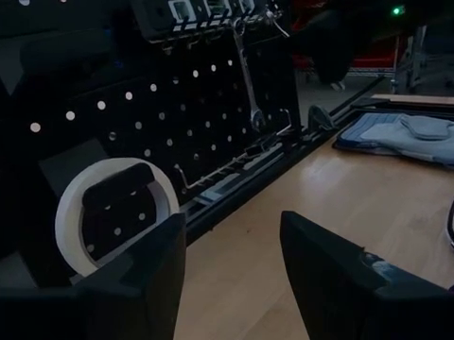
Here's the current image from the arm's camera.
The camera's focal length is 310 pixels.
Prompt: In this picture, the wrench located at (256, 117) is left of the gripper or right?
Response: right

